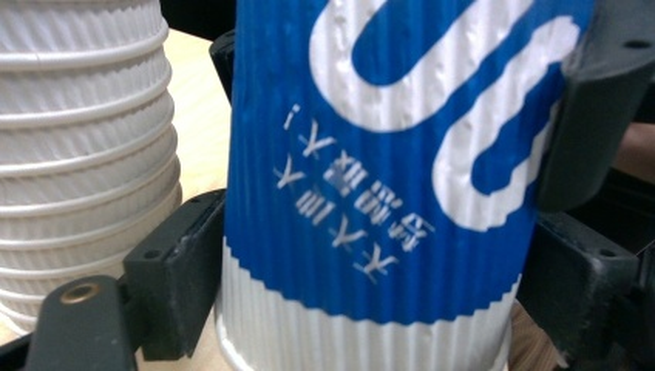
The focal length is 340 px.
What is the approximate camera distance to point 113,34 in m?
0.089

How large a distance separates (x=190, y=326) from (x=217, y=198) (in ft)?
0.108

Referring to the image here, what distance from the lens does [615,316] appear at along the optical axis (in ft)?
0.212

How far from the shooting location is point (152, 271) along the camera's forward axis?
0.213 feet

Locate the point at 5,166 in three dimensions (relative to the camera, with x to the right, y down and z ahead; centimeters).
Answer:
(-8.6, -0.5, 8.9)

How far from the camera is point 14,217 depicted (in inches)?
3.85

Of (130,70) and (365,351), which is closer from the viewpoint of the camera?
(365,351)

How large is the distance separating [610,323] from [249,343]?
0.238 ft

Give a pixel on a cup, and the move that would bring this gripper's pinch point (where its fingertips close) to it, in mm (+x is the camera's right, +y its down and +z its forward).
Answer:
[348, 209], offset (-6, -4, -60)

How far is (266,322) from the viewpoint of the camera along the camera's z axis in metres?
0.066

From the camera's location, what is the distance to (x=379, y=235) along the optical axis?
5.4 centimetres

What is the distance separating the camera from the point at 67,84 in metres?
0.085

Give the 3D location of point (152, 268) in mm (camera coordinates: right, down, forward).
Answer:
(-34, 16, 65)

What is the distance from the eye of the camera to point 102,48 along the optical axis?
87 millimetres

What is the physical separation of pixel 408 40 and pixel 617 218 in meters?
0.403

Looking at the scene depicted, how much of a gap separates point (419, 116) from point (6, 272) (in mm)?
143

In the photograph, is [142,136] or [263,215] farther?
[142,136]

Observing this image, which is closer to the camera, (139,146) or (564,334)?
(564,334)
